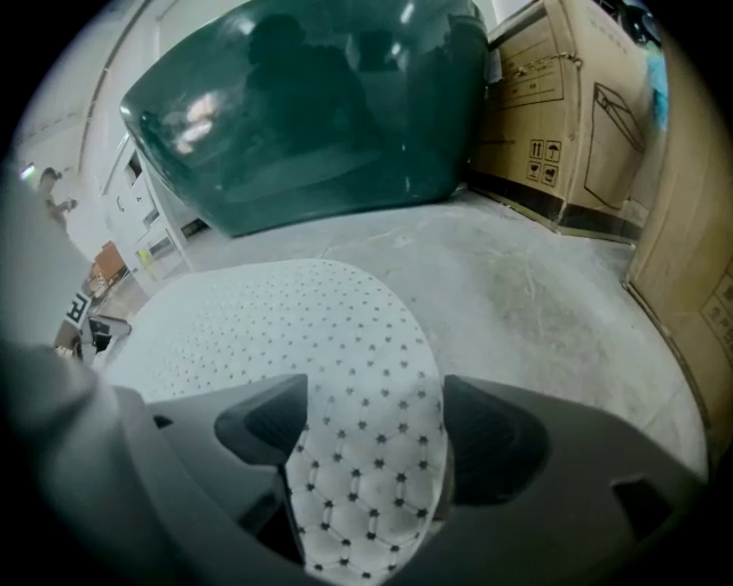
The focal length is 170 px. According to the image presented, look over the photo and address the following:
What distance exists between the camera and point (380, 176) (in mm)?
332

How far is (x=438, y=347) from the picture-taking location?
0.123 meters

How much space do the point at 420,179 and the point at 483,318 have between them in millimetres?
349

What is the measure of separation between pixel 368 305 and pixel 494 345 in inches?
4.42

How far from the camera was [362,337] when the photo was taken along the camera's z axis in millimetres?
134

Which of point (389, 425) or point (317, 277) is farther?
point (317, 277)

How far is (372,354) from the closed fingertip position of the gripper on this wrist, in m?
0.018

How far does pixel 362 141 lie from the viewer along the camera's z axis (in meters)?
0.272

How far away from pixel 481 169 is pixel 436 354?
2.169 feet

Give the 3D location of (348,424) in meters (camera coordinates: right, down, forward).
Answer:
(-0.014, 0.078, 0.087)

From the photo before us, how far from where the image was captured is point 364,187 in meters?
0.348

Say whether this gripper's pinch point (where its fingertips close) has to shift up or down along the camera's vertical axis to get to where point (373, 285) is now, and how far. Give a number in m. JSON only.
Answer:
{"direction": "up", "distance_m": 0.060}

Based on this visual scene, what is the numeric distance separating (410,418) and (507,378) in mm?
74

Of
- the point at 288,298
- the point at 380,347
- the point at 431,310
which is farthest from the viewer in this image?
the point at 288,298

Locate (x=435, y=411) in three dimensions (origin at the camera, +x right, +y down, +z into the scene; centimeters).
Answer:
(3.7, 7.0, 8.7)

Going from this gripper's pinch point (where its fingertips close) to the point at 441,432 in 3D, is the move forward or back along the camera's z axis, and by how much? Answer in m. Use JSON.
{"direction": "back", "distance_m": 0.024}

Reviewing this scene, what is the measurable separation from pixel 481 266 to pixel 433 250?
0.068 meters

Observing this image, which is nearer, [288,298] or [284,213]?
[288,298]

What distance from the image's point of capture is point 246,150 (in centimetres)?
25.3

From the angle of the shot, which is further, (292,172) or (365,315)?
(292,172)

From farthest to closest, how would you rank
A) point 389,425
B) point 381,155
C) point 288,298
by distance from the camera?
point 381,155 > point 288,298 > point 389,425

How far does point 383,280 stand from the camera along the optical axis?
0.191m

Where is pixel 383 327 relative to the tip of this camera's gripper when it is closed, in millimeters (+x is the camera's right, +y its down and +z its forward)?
(15, -24, 32)

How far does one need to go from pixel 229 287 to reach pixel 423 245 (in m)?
0.303

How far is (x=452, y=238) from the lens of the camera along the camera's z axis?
252mm

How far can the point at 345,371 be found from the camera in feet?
0.372

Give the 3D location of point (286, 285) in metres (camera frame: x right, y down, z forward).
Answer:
(-0.108, -0.009, 0.203)
